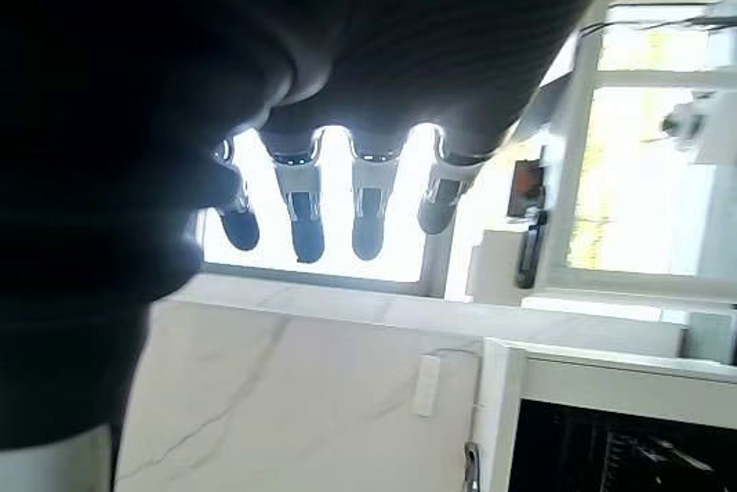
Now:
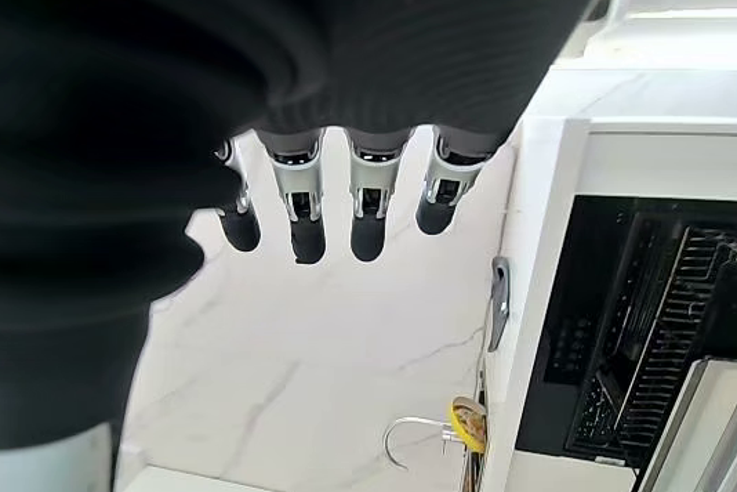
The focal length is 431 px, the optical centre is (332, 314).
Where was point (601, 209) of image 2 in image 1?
[541, 411]
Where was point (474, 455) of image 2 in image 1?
out of view
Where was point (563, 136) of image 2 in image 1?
[509, 358]
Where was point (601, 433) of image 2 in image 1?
out of view
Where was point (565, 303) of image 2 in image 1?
[522, 485]
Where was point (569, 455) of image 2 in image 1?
out of view
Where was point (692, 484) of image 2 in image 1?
out of view
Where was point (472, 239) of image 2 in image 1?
[447, 425]
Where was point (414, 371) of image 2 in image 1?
out of view
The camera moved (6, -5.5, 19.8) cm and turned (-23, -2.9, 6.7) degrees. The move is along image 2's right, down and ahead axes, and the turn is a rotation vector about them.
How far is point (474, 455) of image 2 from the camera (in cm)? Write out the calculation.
Match in image 1: out of view, so can't triangulate
Estimated depth ≈ 141.3 cm
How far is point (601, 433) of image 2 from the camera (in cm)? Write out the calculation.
Match in image 1: out of view, so can't triangulate
Estimated depth ≈ 90.4 cm
